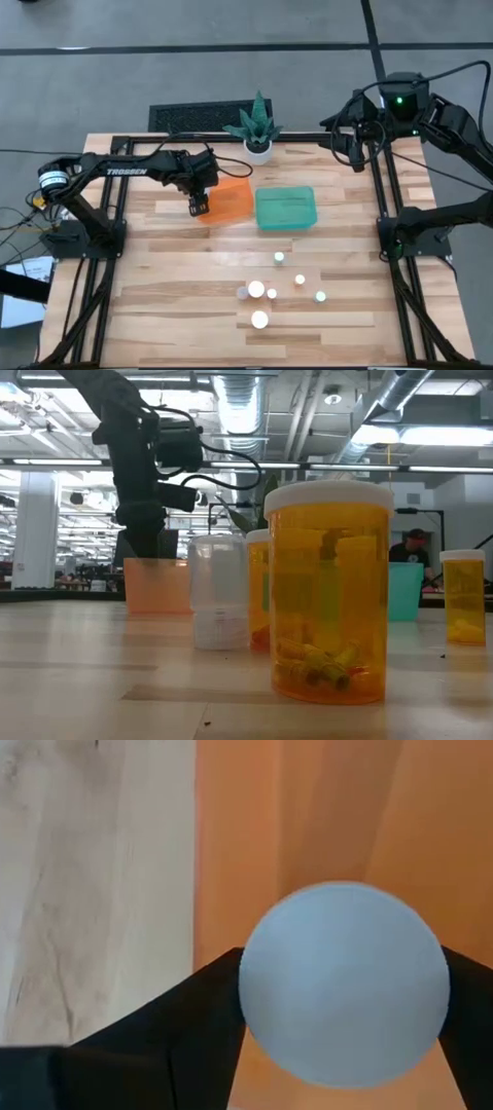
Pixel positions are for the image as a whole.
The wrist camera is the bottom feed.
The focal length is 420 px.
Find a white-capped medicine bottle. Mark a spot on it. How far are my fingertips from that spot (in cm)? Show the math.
Where the fingertips would meet: at (334, 964), depth ≈ 11.0 cm
White-capped medicine bottle: at (344, 982), depth ≈ 8.7 cm
Forward = object depth - fingertip depth = 8.7 - 11.0 = -2.3 cm
Right of the fingertips ≈ 0.0 cm
Down from the fingertips ≈ 0.0 cm
Distance = √(forward² + right² + down²) = √((-2.3)² + 0.0² + 0.0²) = 2.3 cm
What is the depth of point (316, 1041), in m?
0.088
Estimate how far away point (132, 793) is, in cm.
16.8
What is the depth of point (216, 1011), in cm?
7.8
